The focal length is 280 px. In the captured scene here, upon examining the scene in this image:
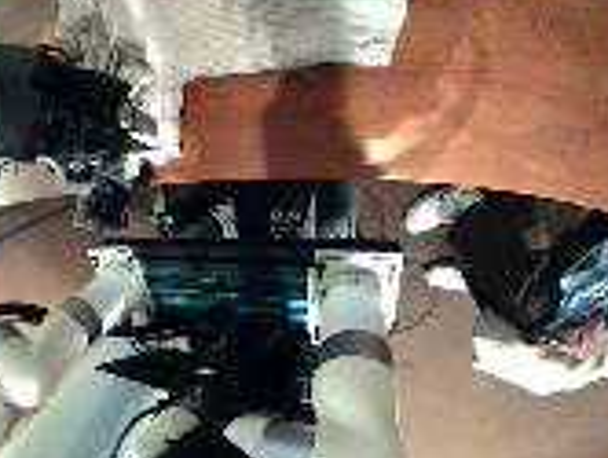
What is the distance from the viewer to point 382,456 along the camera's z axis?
171mm

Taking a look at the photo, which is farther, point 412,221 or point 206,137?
point 412,221

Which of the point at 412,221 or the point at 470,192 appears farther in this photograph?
the point at 412,221

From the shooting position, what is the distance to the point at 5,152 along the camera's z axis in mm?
125

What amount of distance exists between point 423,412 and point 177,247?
6.155ft

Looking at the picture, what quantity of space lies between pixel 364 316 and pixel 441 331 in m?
1.207

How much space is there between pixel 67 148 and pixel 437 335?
1.550 metres

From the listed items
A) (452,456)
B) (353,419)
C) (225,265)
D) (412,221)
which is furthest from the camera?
(452,456)

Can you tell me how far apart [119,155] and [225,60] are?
0.158 m

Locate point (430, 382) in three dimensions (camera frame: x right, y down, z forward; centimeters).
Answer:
(77.9, 84.7, 143.9)

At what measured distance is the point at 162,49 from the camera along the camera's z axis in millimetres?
267

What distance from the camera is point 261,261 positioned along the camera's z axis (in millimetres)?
440

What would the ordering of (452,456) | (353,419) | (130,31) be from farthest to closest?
(452,456), (130,31), (353,419)

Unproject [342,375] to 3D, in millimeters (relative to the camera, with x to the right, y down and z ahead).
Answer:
(44, 143, 257)

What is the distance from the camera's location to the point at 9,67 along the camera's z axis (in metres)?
0.107

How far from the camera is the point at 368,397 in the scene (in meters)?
0.228

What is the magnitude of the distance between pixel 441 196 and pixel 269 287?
2.486ft

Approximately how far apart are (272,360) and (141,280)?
305 millimetres

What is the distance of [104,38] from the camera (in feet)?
0.801

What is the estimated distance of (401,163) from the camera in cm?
31.1

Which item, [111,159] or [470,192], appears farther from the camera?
[470,192]

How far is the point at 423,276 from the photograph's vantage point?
1185 mm

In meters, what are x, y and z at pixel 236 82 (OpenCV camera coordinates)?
(-0.070, -0.171, 0.297)
